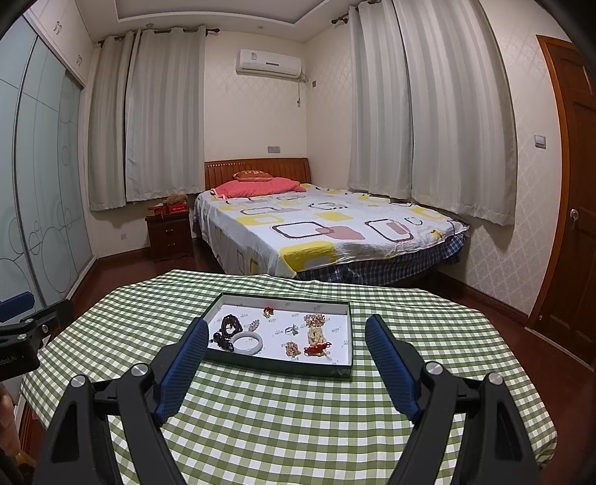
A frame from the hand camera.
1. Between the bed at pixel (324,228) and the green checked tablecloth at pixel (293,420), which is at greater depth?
the bed
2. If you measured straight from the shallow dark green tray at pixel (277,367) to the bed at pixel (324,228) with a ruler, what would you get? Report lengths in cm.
about 77.0cm
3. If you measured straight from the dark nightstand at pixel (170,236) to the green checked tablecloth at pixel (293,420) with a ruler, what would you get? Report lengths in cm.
about 231.3cm
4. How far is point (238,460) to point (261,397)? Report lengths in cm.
about 12.7cm
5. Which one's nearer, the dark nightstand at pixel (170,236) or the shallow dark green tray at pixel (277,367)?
the shallow dark green tray
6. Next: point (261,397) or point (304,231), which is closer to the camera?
point (261,397)
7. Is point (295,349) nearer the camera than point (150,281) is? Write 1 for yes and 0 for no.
1
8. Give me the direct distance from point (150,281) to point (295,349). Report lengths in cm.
about 63.3cm
